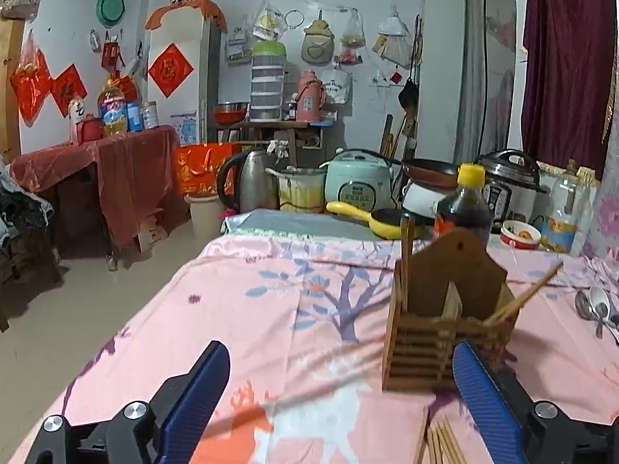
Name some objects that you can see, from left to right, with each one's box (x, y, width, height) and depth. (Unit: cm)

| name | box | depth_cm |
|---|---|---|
| stainless steel electric kettle | [217, 149, 62, 64] | 102.9 |
| pink thermos | [296, 70, 30, 53] | 197.5 |
| light green rice cooker | [325, 149, 71, 63] | 96.4 |
| yellow handled frying pan | [326, 201, 96, 39] | 82.4 |
| wooden utensil holder | [382, 229, 136, 162] | 35.0 |
| wooden chopstick | [400, 215, 15, 97] | 28.2 |
| dark sauce bottle | [434, 163, 59, 83] | 36.4 |
| wooden chopstick | [484, 262, 79, 64] | 32.2 |
| red and white bowl | [500, 220, 41, 30] | 76.9 |
| clear glass bottle | [541, 160, 45, 94] | 76.2 |
| metal spoon | [574, 290, 25, 31] | 52.7 |

